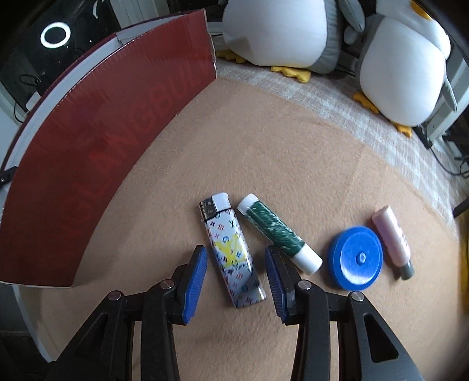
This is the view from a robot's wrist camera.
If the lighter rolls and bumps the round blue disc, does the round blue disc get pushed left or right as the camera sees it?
right
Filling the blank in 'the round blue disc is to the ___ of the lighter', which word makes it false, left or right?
left
